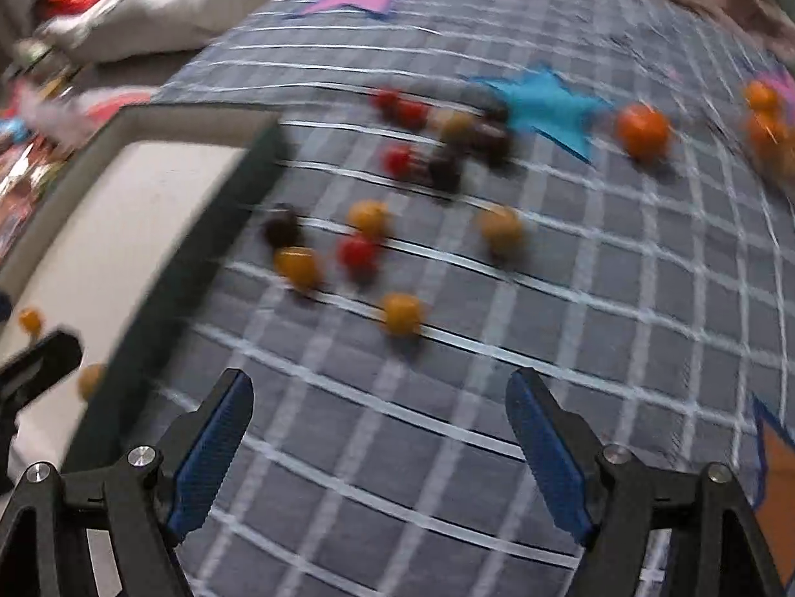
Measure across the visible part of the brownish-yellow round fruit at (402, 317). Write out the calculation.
True span: about 2.0 cm
Endpoints: (402, 293), (402, 336)
Apparent span = 336 - 293 = 43 px
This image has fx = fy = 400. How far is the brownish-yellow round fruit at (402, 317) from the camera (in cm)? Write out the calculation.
Depth = focal length * true span / apparent span = 400 * 2.0 / 43 = 18.6 cm
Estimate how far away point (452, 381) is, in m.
0.179
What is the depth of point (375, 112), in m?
0.285
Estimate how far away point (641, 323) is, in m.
0.175
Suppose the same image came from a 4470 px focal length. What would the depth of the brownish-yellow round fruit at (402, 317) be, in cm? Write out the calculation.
Depth = focal length * true span / apparent span = 4470 * 2.0 / 43 = 207.9 cm
